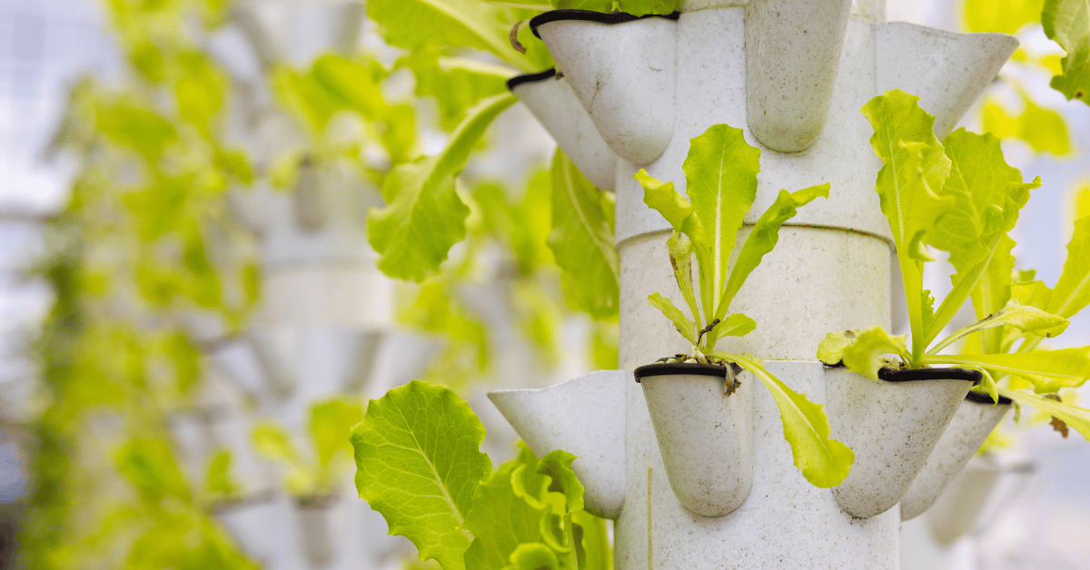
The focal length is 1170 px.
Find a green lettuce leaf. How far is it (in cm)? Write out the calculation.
Location: (908, 188)
Edge pixels: (897, 90), (921, 353)
Span in the image = √((921 - 897)² + (353 - 90)²) = 264 px
True span ≈ 16.1 cm
Distance = focal length × true span / span in the image = 1170 × 16.1 / 264 = 71.4 cm
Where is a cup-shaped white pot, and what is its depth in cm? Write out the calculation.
Location: (889, 428)
Edge pixels: (840, 506), (928, 368)
Span in the image = √((928 - 840)² + (506 - 368)²) = 164 px
True span ≈ 10.1 cm
Distance = focal length × true span / span in the image = 1170 × 10.1 / 164 = 72.1 cm
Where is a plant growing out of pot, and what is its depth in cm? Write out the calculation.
Location: (710, 373)
Edge pixels: (710, 128), (734, 506)
Span in the image = √((734 - 710)² + (506 - 128)²) = 379 px
True span ≈ 23.3 cm
Distance = focal length × true span / span in the image = 1170 × 23.3 / 379 = 71.9 cm
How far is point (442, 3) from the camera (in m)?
0.91
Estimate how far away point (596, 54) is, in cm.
78.0
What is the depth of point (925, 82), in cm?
80.7
